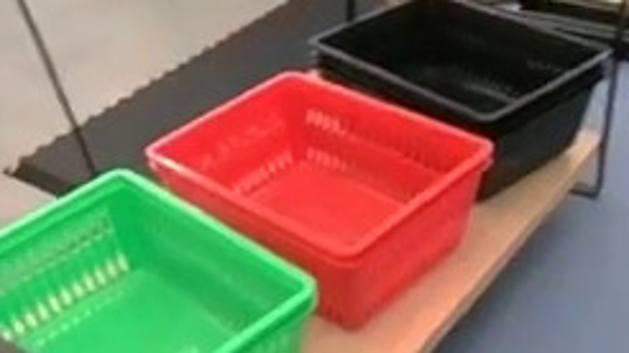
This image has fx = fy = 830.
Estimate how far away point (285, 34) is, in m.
2.718
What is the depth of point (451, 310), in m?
0.430
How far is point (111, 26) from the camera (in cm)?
290.2
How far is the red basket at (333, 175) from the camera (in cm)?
46.3
